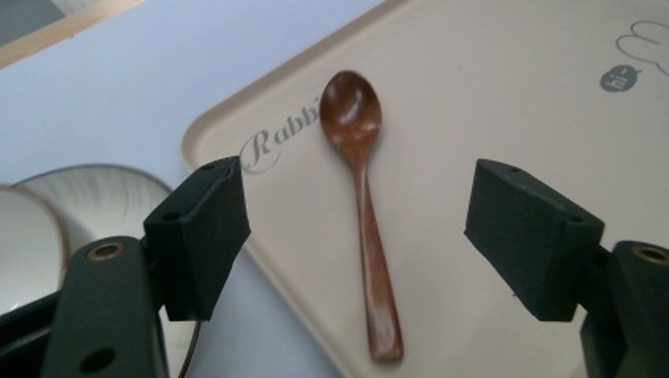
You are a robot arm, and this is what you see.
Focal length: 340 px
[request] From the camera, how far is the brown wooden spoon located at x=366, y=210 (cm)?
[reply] The camera is 19.4 centimeters from the brown wooden spoon located at x=366, y=210.
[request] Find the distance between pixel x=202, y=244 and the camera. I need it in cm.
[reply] 7.9 centimeters.
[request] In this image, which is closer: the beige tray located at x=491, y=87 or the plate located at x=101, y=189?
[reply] The plate is nearer the lens.
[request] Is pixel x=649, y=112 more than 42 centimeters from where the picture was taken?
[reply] No.
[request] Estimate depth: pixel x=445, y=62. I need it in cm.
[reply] It's 26.1 centimeters away.
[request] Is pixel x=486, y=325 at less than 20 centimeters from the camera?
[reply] Yes.
